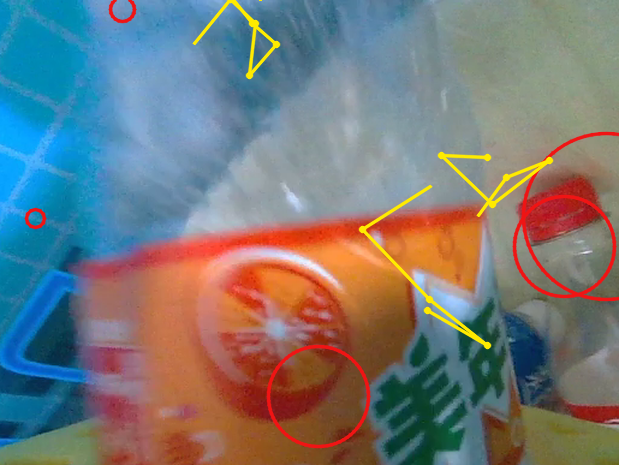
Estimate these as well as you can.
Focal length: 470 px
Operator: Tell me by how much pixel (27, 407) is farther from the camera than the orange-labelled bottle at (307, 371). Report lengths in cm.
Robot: 35.9 cm
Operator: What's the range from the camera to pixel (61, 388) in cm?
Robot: 40.5 cm
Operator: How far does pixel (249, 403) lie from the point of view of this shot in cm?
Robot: 4.9 cm
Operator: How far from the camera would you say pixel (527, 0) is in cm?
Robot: 12.2 cm
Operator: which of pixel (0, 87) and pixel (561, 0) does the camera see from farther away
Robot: Pixel (0, 87)
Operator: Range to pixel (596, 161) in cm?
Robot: 16.9 cm
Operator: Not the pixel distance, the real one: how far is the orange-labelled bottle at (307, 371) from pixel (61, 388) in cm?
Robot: 43.2 cm
